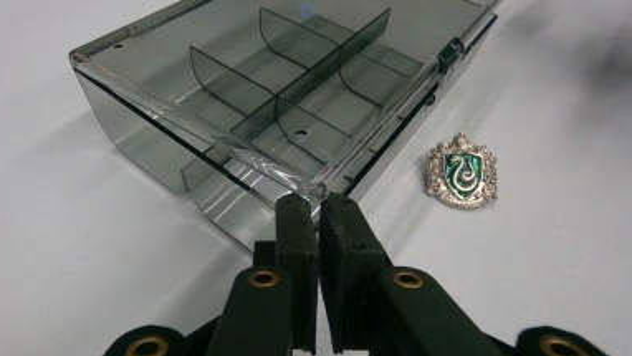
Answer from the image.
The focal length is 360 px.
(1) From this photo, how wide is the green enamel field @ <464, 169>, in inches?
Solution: 0.7 inches
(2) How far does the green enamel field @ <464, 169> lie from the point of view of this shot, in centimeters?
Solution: 17.7 centimeters
